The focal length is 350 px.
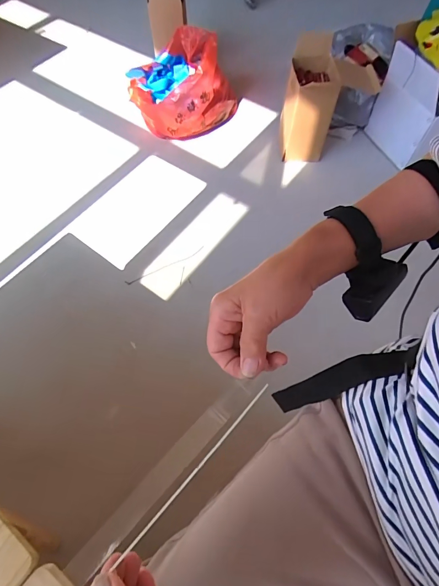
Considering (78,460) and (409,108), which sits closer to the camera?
(78,460)

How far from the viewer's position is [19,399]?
95.0 cm

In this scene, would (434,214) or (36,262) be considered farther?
(36,262)

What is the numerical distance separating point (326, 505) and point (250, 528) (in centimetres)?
8.6

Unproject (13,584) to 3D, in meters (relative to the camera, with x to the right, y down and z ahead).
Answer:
(-0.206, 0.290, 0.345)

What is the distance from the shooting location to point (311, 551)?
36.1cm

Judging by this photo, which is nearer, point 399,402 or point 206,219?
point 399,402

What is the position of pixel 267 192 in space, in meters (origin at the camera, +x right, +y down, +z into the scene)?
(0.175, -0.367, 1.267)

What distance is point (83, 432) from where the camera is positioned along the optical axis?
948 millimetres

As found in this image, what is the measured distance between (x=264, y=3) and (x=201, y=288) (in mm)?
1779

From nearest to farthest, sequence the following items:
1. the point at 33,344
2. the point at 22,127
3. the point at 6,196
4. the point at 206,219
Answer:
the point at 33,344
the point at 206,219
the point at 22,127
the point at 6,196

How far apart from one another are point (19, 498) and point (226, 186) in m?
1.123

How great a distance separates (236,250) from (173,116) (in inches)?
23.53

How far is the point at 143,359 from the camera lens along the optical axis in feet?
3.346

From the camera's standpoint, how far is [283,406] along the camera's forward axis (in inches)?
19.71

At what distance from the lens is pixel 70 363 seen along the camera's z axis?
3.319 feet

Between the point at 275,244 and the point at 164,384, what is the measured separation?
0.589 metres

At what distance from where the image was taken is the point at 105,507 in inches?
35.68

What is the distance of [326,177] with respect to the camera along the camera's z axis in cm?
124.6

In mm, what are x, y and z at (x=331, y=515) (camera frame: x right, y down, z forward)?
(120, 238, 371)

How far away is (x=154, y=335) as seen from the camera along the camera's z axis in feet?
3.421

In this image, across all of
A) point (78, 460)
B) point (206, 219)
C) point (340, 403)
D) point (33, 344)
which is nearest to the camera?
point (340, 403)

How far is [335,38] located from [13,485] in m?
1.769
